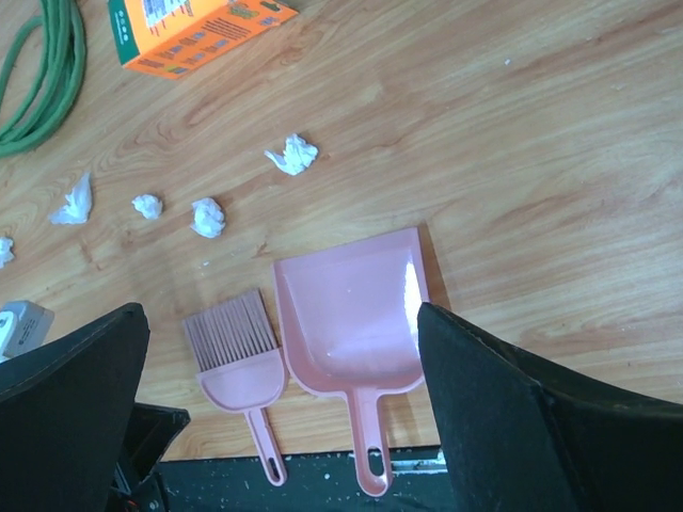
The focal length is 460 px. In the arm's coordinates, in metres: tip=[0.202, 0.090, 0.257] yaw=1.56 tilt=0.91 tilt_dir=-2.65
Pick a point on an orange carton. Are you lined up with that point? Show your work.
Orange carton: pixel (172, 32)
Spot straight below the gripper: (446, 245)
Offset right in the picture ≈ -0.213 m
Offset up in the picture ≈ 0.179 m
Picture right, in the arm's axes = (cos(yaw), sin(yaw)) = (cos(1.56), sin(1.56)) = (0.011, 1.000)
Picture up, in the arm's axes = (-sin(yaw), cos(yaw)) = (-1.000, 0.011)
Move = offset right × picture right + offset up × picture up = -0.213 × (0.011, 1.000) + 0.179 × (-1.000, 0.011) = (-0.181, -0.211) m
New position = tip + move = (0.202, 0.090) + (-0.181, -0.211) = (0.021, -0.121) m
Length of the move = √((-0.181)² + (-0.211)²) = 0.278 m
Lined up (within 0.02 m)? 0.278 ≥ 0.02, so no
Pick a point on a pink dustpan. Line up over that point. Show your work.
Pink dustpan: pixel (351, 292)
Spot straight below the gripper: (446, 245)
Offset right in the picture ≈ -0.080 m
Offset up in the picture ≈ -0.046 m
Picture right, in the arm's axes = (cos(yaw), sin(yaw)) = (cos(1.56), sin(1.56)) = (0.011, 1.000)
Picture up, in the arm's axes = (-sin(yaw), cos(yaw)) = (-1.000, 0.011)
Move = offset right × picture right + offset up × picture up = -0.080 × (0.011, 1.000) + (-0.046) × (-1.000, 0.011) = (0.045, -0.081) m
New position = tip + move = (0.202, 0.090) + (0.045, -0.081) = (0.247, 0.009) m
Length of the move = √(0.045² + (-0.081)²) = 0.093 m
Already lined up (within 0.02 m)? 0.093 ≥ 0.02, so no
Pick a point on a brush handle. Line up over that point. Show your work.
Brush handle: pixel (269, 453)
Spot straight below the gripper: (446, 245)
Offset right in the picture ≈ -0.168 m
Offset up in the picture ≈ -0.223 m
Picture right, in the arm's axes = (cos(yaw), sin(yaw)) = (cos(1.56), sin(1.56)) = (0.011, 1.000)
Picture up, in the arm's axes = (-sin(yaw), cos(yaw)) = (-1.000, 0.011)
Move = offset right × picture right + offset up × picture up = -0.168 × (0.011, 1.000) + (-0.223) × (-1.000, 0.011) = (0.221, -0.170) m
New position = tip + move = (0.202, 0.090) + (0.221, -0.170) = (0.423, -0.080) m
Length of the move = √(0.221² + (-0.170)²) = 0.279 m
Already lined up (within 0.02 m)? 0.279 ≥ 0.02, so no
